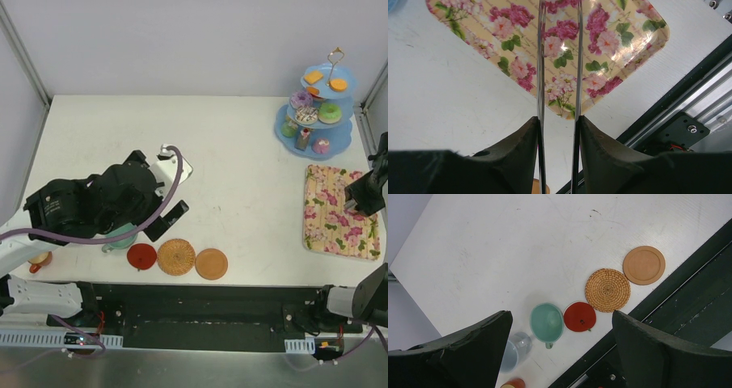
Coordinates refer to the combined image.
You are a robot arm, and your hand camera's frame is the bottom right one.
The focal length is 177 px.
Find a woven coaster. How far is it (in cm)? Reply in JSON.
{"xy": [607, 290], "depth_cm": 42.7}
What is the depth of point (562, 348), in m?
0.472
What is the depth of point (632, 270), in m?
0.410
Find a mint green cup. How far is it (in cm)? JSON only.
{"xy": [547, 321], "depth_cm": 47.2}
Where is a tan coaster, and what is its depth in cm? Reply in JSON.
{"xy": [644, 265], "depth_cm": 40.1}
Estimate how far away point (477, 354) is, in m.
0.093
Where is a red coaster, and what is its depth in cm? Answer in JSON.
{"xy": [579, 316], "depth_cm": 45.3}
